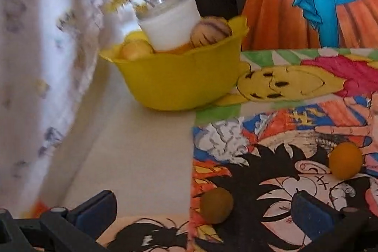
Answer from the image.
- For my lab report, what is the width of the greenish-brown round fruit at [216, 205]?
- Roughly 28mm.
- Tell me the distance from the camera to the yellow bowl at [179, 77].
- Roughly 330mm.
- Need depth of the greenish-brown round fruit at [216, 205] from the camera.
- Depth: 210mm.
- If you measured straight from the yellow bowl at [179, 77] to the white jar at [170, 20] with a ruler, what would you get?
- I'd say 74mm.
